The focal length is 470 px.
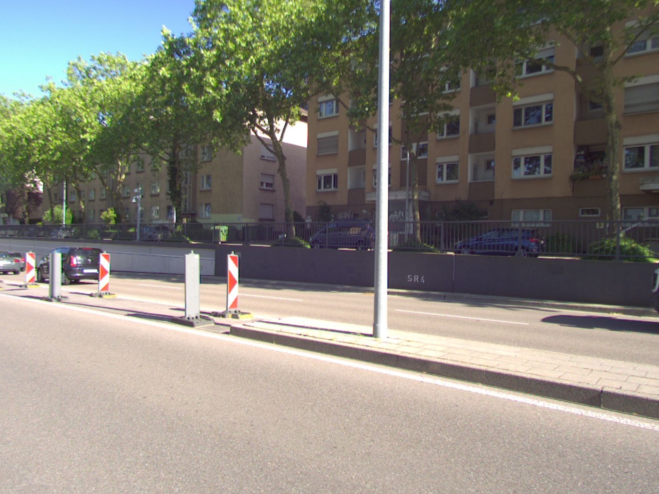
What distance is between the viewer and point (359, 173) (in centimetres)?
3530

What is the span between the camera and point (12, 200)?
7270 cm

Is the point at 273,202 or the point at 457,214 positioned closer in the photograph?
the point at 457,214

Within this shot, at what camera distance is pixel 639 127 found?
74.8 feet

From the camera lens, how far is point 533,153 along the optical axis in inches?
1022

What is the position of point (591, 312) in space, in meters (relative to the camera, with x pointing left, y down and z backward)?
(-6.15, 1.49, -11.29)

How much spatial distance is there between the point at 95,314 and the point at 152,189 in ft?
150

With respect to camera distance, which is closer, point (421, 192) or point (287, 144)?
point (421, 192)

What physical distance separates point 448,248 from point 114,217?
47.6 metres

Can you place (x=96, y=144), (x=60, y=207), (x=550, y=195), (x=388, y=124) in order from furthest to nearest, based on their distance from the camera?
(x=60, y=207) > (x=96, y=144) > (x=550, y=195) > (x=388, y=124)

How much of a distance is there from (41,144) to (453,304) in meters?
38.5

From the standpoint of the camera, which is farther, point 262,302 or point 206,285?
point 206,285

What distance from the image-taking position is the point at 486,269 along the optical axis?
13879mm

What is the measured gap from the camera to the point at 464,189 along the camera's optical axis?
93.4ft

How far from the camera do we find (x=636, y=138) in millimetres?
22908

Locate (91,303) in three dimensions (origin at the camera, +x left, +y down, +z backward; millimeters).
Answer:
(5786, 1329, -11268)

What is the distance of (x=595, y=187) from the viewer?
78.9 ft

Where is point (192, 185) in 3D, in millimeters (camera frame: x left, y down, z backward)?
(13697, -5949, -46278)

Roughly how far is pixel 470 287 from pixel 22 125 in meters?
41.5

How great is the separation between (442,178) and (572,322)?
2076 centimetres

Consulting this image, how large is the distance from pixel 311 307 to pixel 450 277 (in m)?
5.27

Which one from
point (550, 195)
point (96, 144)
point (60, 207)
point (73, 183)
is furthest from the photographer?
point (60, 207)

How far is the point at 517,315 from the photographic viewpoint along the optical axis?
1032cm
